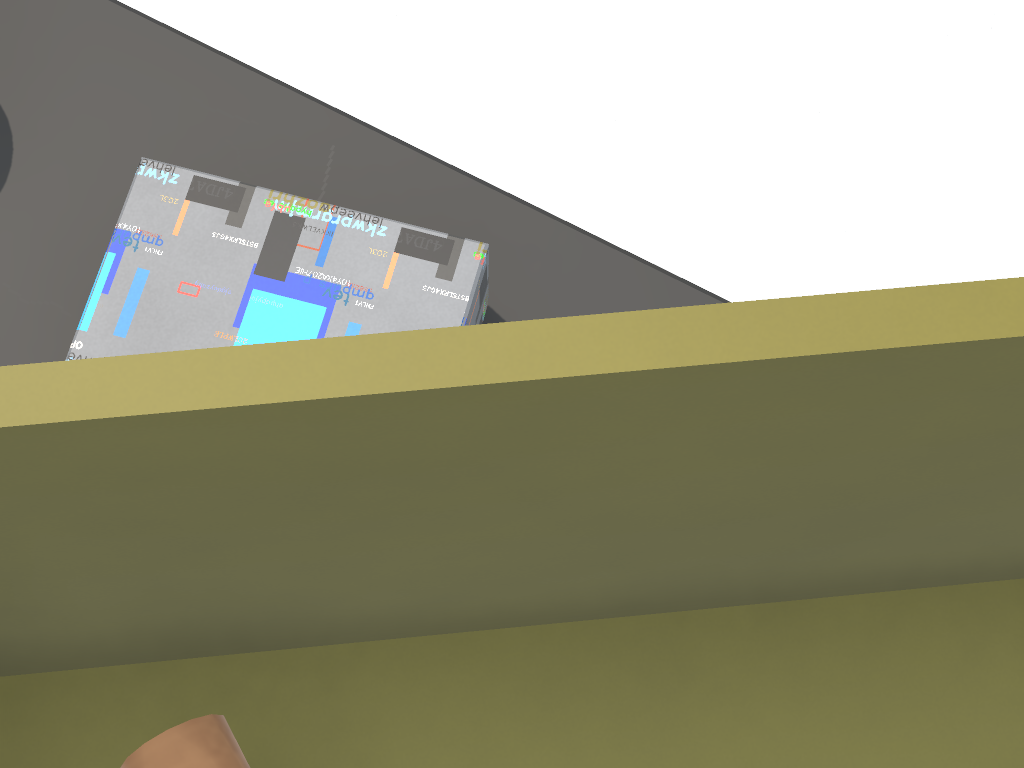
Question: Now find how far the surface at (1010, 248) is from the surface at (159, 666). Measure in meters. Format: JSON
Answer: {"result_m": 1.072}

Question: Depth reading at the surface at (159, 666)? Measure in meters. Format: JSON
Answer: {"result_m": 0.433}

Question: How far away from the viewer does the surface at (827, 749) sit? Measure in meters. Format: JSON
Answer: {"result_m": 0.429}

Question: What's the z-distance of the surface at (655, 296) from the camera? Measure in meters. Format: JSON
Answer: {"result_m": 0.471}

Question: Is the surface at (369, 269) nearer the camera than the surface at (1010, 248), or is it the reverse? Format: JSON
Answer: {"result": "surface at (369, 269)"}

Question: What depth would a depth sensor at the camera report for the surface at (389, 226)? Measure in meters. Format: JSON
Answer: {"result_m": 0.435}

